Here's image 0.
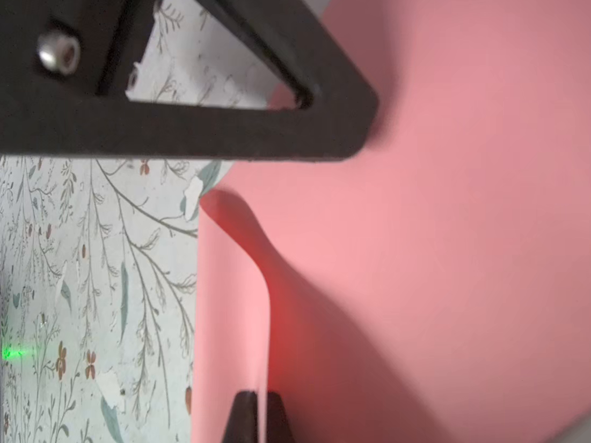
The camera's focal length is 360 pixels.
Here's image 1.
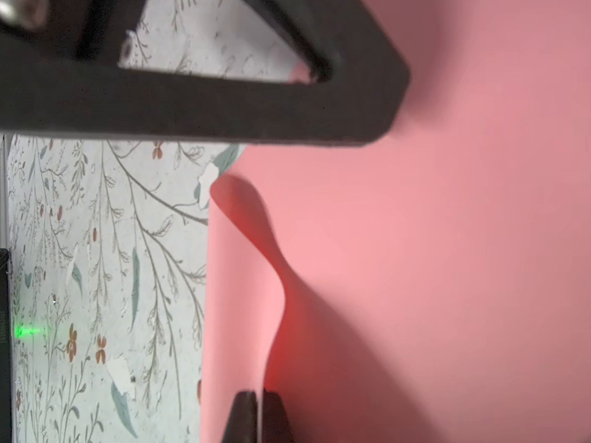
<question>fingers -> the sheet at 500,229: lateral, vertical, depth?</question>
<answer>right 2 inches, up 2 inches, back 0 inches</answer>
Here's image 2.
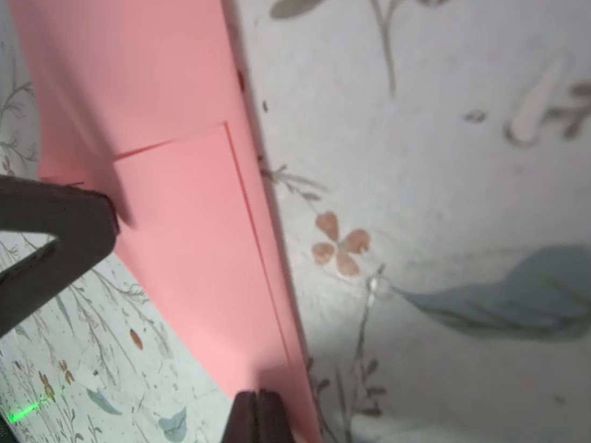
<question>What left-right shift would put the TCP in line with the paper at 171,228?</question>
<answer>left 1 inch</answer>
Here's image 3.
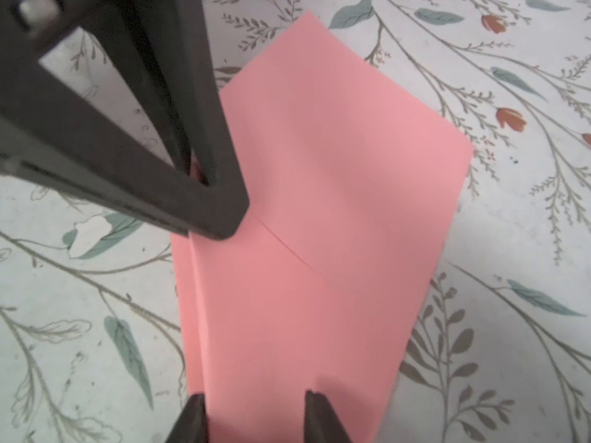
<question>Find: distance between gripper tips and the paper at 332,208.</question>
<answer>around 3 inches</answer>
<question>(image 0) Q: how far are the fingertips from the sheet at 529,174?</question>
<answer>around 3 inches</answer>
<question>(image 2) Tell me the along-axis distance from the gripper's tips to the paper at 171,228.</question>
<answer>around 1 inch</answer>
